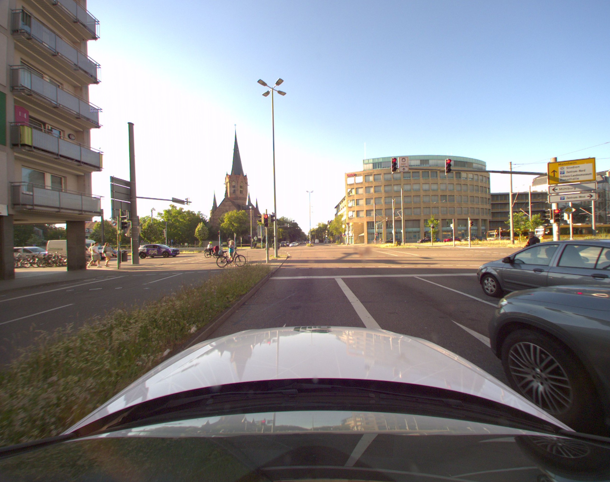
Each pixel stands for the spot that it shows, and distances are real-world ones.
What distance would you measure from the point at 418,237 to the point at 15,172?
241ft

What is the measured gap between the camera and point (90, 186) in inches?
590

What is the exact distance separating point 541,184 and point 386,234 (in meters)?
55.1

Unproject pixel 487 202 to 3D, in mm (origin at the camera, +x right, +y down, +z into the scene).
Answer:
(58403, -12074, 74771)

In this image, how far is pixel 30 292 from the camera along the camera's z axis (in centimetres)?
846

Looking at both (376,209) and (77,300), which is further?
(376,209)

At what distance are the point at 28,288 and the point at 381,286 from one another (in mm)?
13893

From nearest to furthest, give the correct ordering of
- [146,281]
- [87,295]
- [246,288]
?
[246,288]
[87,295]
[146,281]

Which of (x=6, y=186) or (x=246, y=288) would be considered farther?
(x=6, y=186)

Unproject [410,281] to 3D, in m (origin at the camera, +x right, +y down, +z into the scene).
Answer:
(3.56, 1.45, 8.02)

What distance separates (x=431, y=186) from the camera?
67.1 m

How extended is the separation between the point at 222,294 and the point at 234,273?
8.65 ft

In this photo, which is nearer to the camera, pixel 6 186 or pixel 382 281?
pixel 382 281

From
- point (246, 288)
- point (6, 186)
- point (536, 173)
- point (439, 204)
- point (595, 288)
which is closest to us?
point (595, 288)

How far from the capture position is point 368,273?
9.73 m

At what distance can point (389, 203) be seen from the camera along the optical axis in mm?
67745

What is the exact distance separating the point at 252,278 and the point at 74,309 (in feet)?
14.6

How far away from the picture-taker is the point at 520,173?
14121 mm

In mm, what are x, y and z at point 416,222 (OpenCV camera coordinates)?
(31621, -4854, 67568)

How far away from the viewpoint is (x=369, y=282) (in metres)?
7.97

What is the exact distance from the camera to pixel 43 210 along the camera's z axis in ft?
38.5

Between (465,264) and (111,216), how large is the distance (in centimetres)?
2444

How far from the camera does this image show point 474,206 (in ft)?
232
